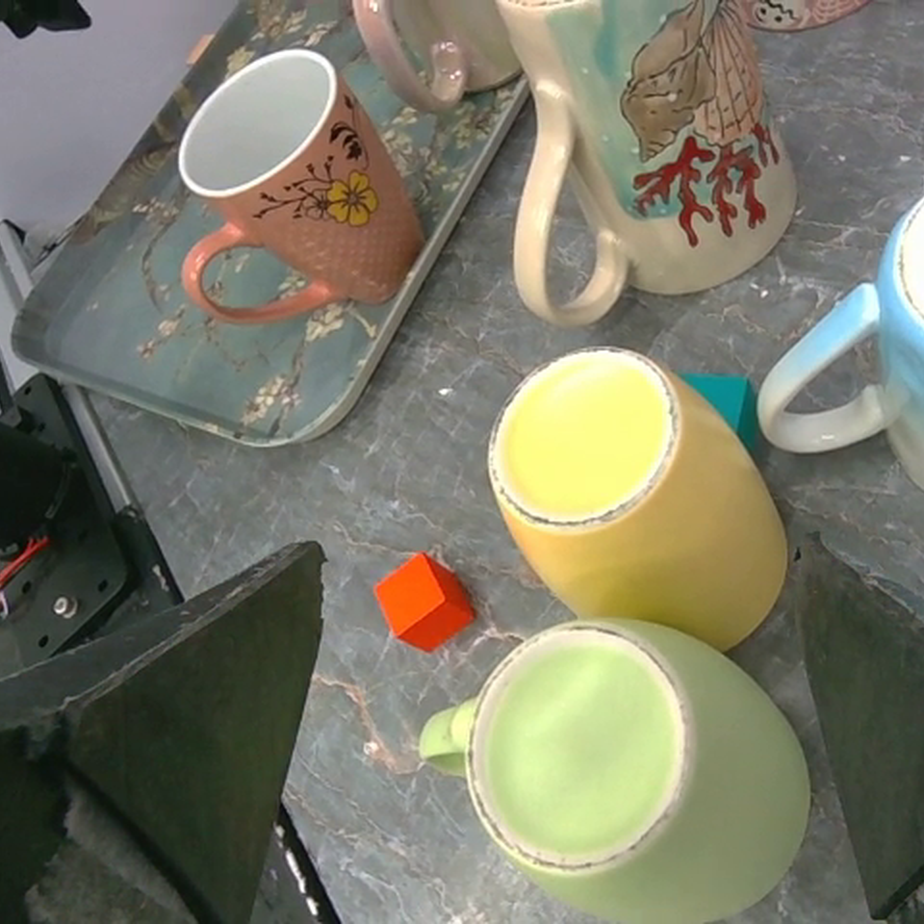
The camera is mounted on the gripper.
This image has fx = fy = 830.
Along the image's vertical axis, the yellow mug @ (x=640, y=518) is displaced from the green mug @ (x=622, y=749) in this direction: up.
From the camera's view, the hand is located, with respect to the yellow mug @ (x=640, y=518), on the left.
Horizontal side of the fingertips where the green mug @ (x=622, y=749) appears: right
